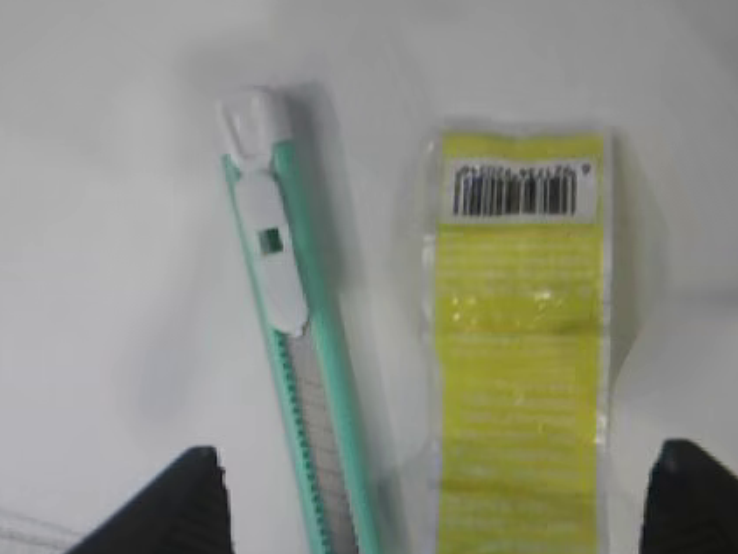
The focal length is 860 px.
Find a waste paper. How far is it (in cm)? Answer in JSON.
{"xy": [518, 429], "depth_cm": 18.2}
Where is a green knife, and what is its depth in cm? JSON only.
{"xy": [305, 383], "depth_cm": 18.5}
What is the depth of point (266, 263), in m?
0.178
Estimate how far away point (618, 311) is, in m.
0.184
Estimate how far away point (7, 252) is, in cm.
19.8
